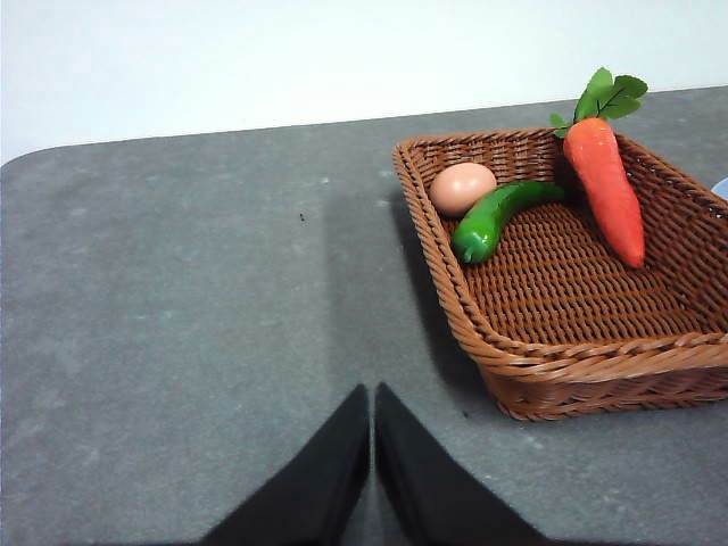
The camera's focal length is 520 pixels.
What's the distance to the peach-coloured egg at (463, 188) from the camera position? -> 41.4 cm
When you look at this photo, can you tell me which of the two, the green pepper at (501, 217) or the spot at pixel (527, 439), is positioned farther away from the camera that took it? -> the green pepper at (501, 217)
Camera distance of the spot at pixel (291, 104)? -> 70.1 cm
nearer the camera? the spot at pixel (663, 413) or the spot at pixel (588, 201) -> the spot at pixel (663, 413)
How far is the green pepper at (501, 217) from the peach-coloured egg at (463, 188)? -> 4.8 cm
Which lies at the greater depth: the spot at pixel (322, 179) or the spot at pixel (513, 457)? -> the spot at pixel (322, 179)
